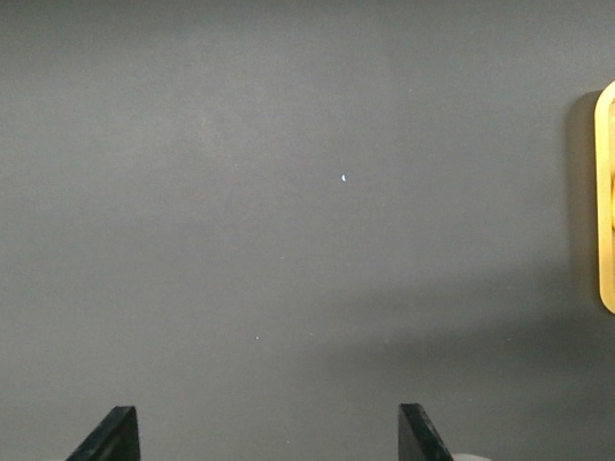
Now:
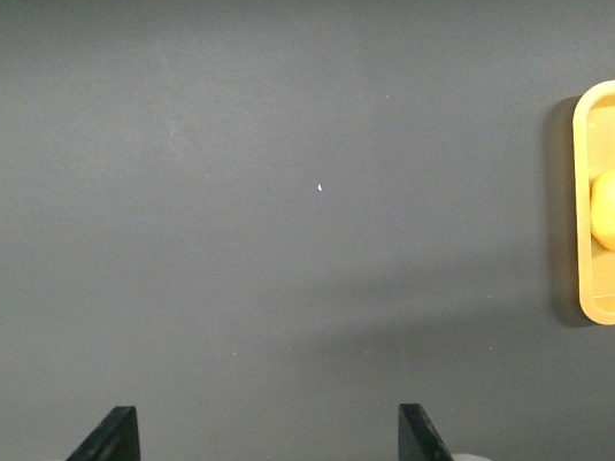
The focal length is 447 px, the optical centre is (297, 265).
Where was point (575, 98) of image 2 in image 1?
[597, 92]
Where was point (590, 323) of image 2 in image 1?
[611, 316]
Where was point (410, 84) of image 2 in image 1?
[434, 78]
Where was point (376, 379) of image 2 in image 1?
[395, 368]
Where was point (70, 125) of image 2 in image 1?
[107, 116]
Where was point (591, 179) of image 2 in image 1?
[612, 172]
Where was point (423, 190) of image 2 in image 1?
[445, 181]
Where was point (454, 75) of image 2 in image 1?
[477, 69]
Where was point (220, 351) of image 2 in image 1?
[243, 336]
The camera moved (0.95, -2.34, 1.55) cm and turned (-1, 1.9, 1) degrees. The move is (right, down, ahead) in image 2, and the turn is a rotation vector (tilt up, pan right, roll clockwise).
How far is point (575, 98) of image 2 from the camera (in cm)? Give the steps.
Same point in image 1: (597, 92)
Lens distortion: small
Without the rotation = (597, 92) rotated by (1, -1.9, -1) degrees = (575, 82)
Shift in y = 82 - 98 = -16 px
Pixels from centre = 82 - 265 = -183 px
Depth = (focal length * move down - pixels from centre * move ahead) / shift = (447 * (-2.34) - (-183) * 1.55) / (-16) = (-1045.98 - (-283.65)) / (-16) = -762.33 / (-16) = 47.6 cm
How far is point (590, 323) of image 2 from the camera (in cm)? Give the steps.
Same point in image 1: (611, 316)
Lens distortion: small
Without the rotation = (611, 316) rotated by (1, -1.9, -1) degrees = (590, 302)
Shift in y = 302 - 323 = -21 px
Pixels from centre = 302 - 265 = 37 px
Depth = (focal length * move down - pixels from centre * move ahead) / shift = (447 * (-2.34) - 37 * 1.55) / (-21) = (-1045.98 - 57.35) / (-21) = -1103.33 / (-21) = 52.5 cm
